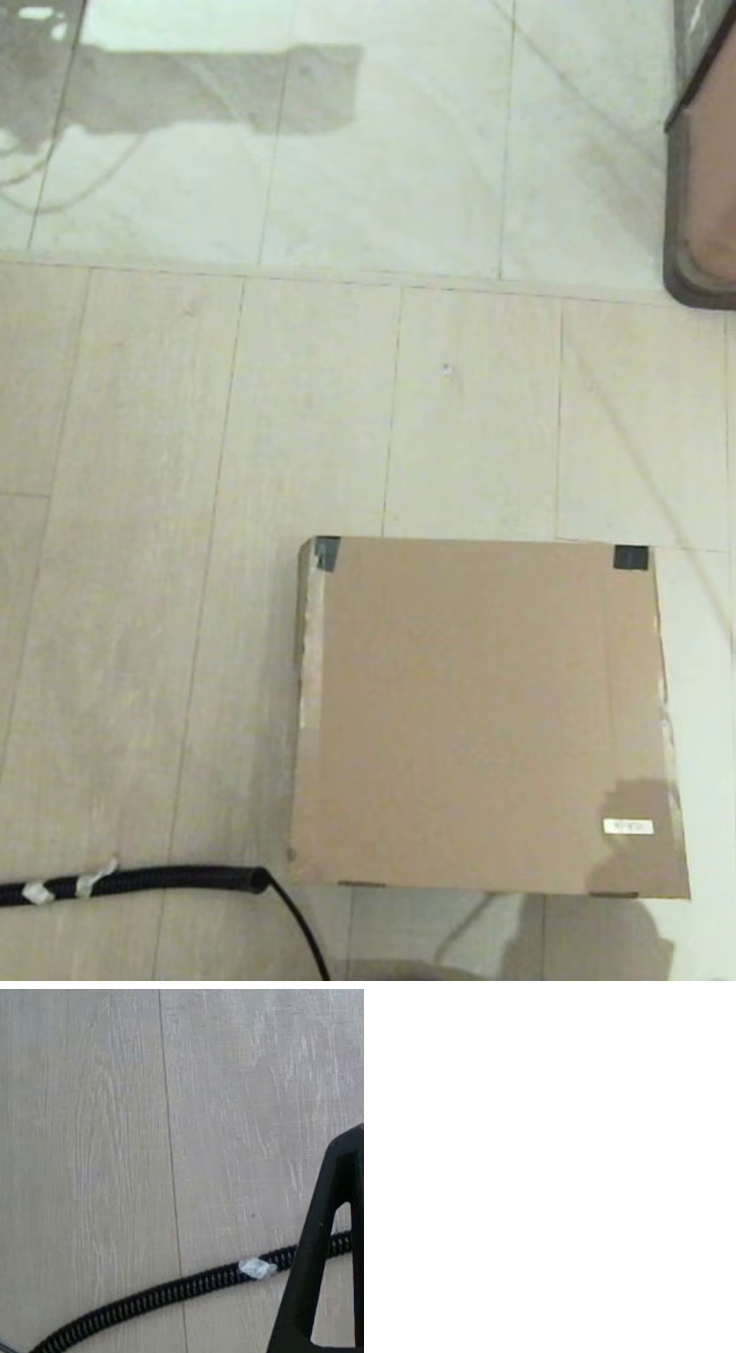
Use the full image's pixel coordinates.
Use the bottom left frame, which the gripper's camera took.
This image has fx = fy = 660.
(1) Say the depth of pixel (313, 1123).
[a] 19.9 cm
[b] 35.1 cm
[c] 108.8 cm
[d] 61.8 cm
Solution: [d]
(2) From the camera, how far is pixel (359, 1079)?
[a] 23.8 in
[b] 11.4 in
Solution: [a]
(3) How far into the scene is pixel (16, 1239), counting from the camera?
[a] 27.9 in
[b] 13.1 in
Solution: [a]
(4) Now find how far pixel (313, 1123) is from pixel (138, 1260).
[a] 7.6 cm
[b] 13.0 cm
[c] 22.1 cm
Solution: [c]
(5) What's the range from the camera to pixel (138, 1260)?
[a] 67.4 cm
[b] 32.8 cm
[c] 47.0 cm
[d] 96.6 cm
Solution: [a]
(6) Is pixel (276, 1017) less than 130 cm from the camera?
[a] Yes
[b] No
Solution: [a]
